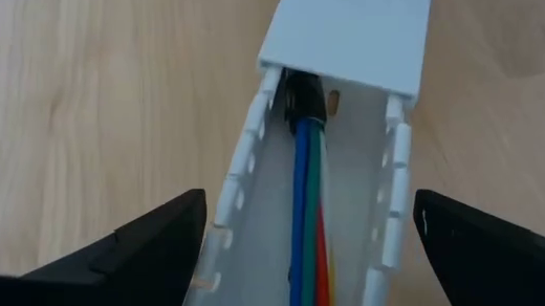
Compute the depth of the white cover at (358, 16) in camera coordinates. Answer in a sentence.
Relative to the camera, the white cover at (358, 16) sits at a depth of 12.0 cm.
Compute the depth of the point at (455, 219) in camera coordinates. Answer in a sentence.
Relative to the camera, the point at (455, 219) sits at a depth of 8.4 cm.
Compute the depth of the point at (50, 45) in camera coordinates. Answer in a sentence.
Relative to the camera, the point at (50, 45) sits at a depth of 17.9 cm.
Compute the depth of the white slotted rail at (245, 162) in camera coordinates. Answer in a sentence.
Relative to the camera, the white slotted rail at (245, 162) sits at a depth of 10.5 cm.
